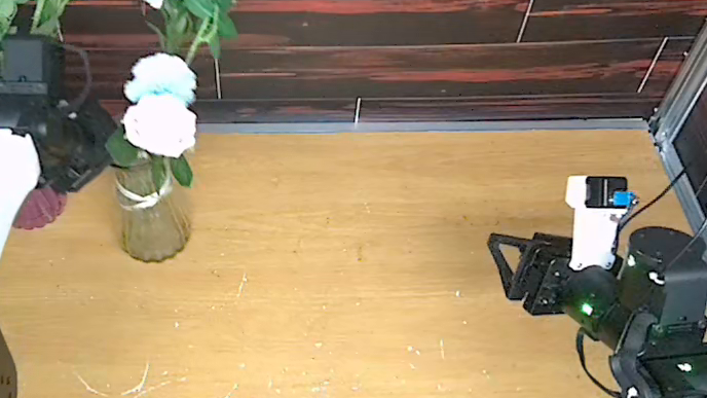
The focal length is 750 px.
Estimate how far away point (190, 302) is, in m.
1.022
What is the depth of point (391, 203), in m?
1.123
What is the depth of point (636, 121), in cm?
124.9
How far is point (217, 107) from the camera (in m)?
1.219
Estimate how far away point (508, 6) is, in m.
1.066
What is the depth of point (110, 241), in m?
1.076
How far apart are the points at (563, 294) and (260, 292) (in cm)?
43.0
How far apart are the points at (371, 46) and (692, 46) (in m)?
0.489
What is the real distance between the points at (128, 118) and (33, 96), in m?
0.120
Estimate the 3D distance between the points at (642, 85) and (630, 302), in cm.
68.3
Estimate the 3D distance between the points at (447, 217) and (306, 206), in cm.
20.8
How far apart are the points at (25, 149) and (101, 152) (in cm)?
19.4
